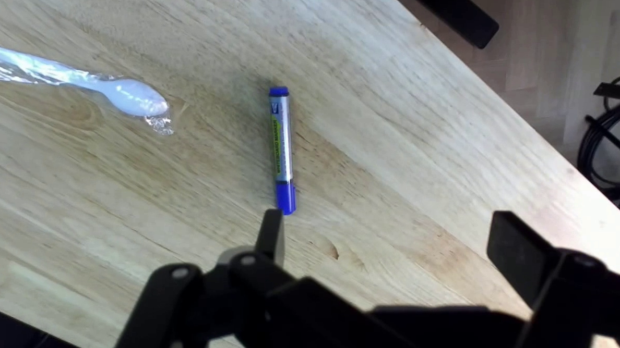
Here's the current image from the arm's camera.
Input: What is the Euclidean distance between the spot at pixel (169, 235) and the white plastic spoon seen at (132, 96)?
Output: Approximately 5.9 inches.
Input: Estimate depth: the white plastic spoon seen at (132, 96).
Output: Approximately 13.7 inches.
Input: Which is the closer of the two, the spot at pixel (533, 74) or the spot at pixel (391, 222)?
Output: The spot at pixel (391, 222).
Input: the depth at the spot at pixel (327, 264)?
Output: Approximately 17.0 inches.
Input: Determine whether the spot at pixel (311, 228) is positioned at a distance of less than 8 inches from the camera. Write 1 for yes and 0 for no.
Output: 0
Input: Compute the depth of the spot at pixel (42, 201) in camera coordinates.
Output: Approximately 15.4 inches.
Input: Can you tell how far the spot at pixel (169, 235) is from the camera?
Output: Approximately 16.2 inches.
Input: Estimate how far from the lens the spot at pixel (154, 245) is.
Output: Approximately 16.3 inches.
